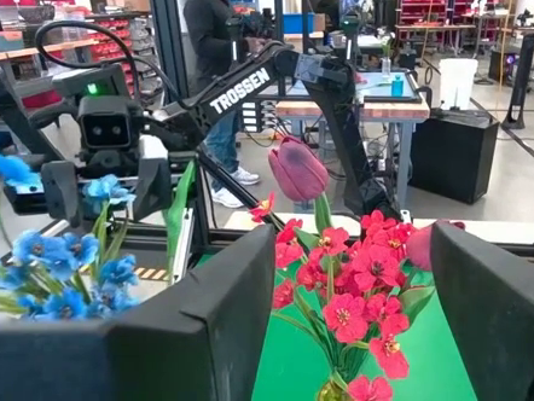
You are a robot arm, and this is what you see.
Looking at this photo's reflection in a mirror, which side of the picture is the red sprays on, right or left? Left
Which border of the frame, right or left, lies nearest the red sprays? Right
